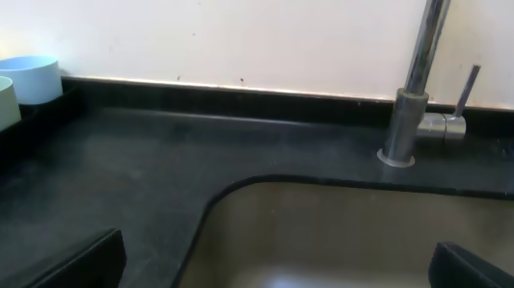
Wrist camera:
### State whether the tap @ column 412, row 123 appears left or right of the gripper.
right

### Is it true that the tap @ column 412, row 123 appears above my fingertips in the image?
yes

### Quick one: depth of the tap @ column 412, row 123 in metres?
0.38 metres

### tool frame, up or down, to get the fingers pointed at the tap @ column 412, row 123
down

